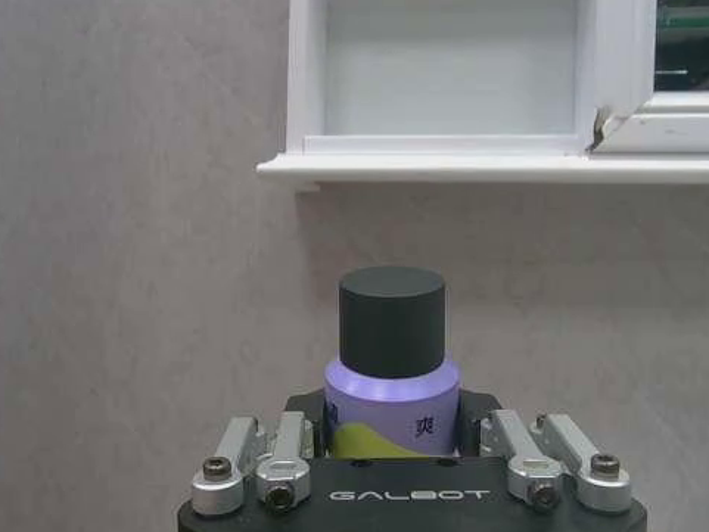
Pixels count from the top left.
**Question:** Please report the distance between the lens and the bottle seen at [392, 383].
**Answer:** approximately 17.5 cm

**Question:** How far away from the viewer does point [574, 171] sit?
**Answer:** approximately 47.8 cm

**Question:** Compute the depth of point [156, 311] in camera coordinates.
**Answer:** approximately 66.3 cm

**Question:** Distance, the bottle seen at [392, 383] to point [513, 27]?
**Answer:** approximately 53.4 cm

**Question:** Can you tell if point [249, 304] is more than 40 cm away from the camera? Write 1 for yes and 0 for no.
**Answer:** 1

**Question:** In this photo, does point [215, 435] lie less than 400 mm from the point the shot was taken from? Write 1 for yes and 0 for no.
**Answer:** 0

